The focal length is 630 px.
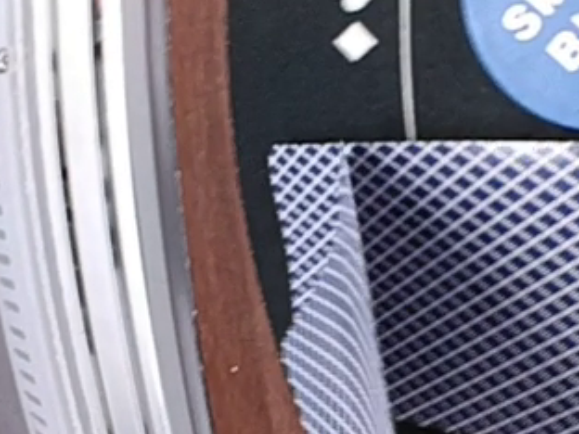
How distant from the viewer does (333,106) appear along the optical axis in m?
0.133

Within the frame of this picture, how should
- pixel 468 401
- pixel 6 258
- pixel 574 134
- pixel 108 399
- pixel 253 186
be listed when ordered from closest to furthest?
1. pixel 574 134
2. pixel 468 401
3. pixel 253 186
4. pixel 108 399
5. pixel 6 258

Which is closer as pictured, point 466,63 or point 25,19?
point 466,63

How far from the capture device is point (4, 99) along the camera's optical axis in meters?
0.235

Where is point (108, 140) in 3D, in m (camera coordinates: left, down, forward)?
(0.058, -0.025, 0.196)

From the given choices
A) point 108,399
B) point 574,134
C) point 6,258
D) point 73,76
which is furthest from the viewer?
point 6,258

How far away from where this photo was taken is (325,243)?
5.38 inches

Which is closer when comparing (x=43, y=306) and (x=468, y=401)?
(x=468, y=401)

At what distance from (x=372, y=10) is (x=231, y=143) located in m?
0.053

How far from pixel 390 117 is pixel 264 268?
0.171ft

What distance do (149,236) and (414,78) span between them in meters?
0.106

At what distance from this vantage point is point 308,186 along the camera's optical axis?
0.138 m

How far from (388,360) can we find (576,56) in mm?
74

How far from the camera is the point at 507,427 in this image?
0.117m

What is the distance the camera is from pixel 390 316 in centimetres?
13.0

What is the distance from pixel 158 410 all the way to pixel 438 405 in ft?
0.379

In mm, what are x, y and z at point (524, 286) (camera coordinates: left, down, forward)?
(-43, 13, 109)

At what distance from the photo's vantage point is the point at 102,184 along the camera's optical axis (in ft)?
0.662

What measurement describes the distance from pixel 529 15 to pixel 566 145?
0.023m

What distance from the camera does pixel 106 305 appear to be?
0.215 m

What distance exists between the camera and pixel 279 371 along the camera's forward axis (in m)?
0.163

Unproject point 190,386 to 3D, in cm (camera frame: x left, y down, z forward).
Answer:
(3.3, 5.5, 20.0)

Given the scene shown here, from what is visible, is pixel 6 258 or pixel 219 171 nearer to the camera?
pixel 219 171
